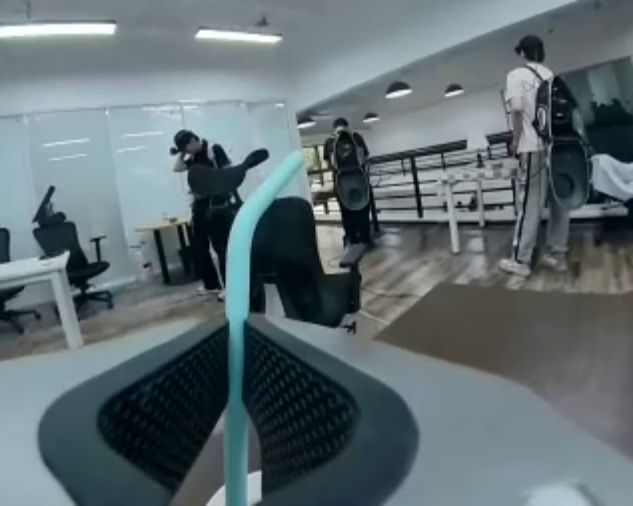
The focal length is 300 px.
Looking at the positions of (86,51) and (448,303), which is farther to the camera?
(86,51)

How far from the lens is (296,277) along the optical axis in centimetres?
124.6

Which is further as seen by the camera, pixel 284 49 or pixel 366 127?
pixel 366 127

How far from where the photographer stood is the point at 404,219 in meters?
4.217

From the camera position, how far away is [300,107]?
4.668m

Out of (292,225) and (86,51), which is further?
(86,51)

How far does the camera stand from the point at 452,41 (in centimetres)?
267.2

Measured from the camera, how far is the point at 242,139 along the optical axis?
417.9 cm

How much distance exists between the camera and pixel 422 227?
154.03 inches

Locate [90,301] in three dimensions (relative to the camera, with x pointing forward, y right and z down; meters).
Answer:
(2.702, -2.316, 0.637)

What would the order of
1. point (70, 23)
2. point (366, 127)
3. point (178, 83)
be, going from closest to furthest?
point (70, 23), point (178, 83), point (366, 127)

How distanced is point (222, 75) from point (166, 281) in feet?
10.147

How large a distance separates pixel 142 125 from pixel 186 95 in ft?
2.618

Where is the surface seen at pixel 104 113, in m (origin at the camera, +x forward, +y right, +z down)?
(2.852, -2.603, -1.645)

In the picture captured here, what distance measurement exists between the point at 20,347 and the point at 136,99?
3148mm

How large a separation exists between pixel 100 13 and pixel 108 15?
11.0 centimetres

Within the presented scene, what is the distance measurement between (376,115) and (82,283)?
546.9 cm

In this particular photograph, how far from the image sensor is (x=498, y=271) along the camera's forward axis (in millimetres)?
2282

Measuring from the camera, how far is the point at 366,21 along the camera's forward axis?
10.498 ft

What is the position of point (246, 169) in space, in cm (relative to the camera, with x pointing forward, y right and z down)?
(96.9, -23.2, -27.9)

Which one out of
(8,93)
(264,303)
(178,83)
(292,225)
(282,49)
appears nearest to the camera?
(292,225)

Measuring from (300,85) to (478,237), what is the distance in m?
3.495

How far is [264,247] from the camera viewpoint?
1202mm
